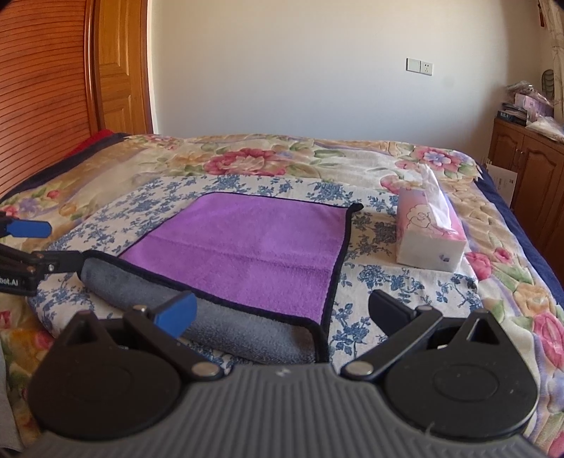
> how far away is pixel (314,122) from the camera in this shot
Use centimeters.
~155.6 cm.
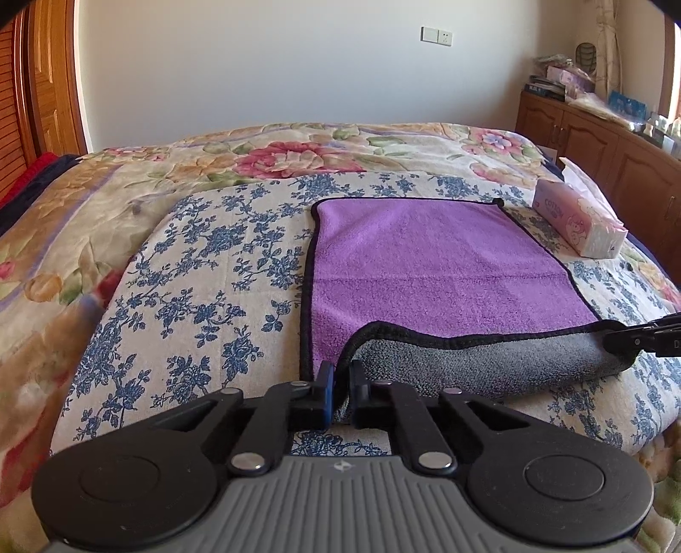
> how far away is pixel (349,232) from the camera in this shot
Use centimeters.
~33.5 cm.
